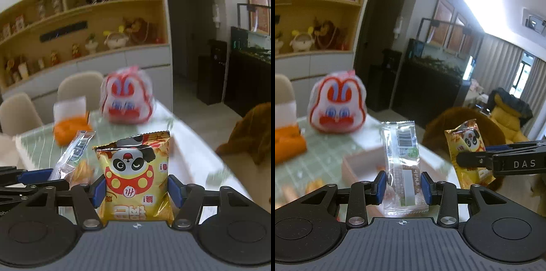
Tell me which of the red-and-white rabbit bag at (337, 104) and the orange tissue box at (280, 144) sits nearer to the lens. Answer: The orange tissue box
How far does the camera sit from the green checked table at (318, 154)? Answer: 0.41 meters
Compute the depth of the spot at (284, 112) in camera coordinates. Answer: 0.33 meters
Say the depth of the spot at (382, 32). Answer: 2.18 meters
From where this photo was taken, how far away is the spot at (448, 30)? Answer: 2.40 meters
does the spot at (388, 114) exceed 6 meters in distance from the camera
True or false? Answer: False
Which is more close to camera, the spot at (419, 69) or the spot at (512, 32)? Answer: The spot at (419, 69)
